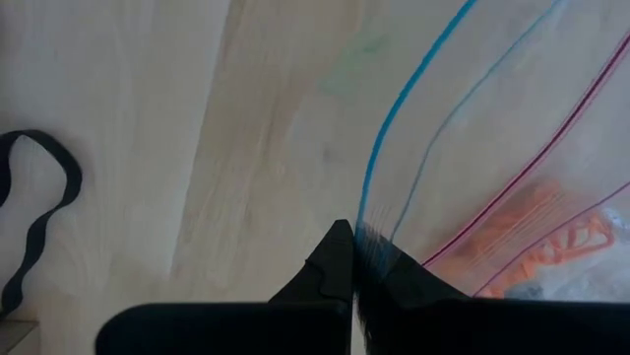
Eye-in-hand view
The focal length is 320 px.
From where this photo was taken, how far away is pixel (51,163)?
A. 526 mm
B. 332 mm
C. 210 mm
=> C
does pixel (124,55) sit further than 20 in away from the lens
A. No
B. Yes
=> A
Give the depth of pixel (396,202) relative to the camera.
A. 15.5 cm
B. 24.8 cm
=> B
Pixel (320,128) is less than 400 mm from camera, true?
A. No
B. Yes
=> B
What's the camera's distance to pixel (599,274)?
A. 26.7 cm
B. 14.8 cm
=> A
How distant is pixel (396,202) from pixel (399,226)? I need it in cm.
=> 2.0 cm.
